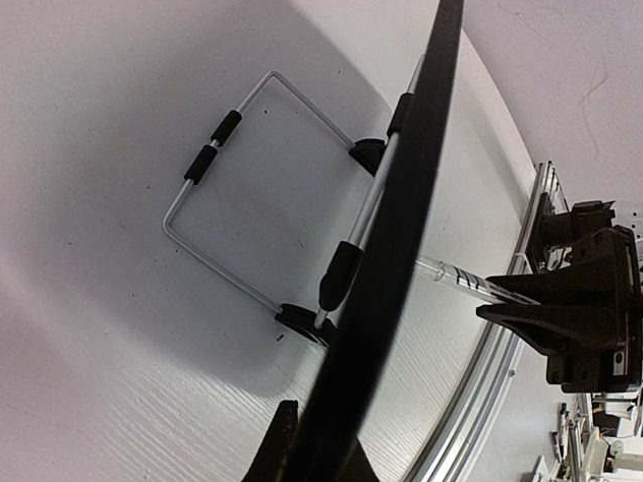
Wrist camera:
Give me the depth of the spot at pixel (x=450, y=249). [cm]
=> 36.7 cm.
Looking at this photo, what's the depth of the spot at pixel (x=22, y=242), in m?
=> 0.142 m.
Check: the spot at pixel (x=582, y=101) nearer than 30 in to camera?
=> Yep.
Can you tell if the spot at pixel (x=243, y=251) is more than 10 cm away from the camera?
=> Yep.
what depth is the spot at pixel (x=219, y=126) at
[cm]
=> 22.1 cm.
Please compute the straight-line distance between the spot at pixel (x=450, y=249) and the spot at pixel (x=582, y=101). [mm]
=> 463 mm.
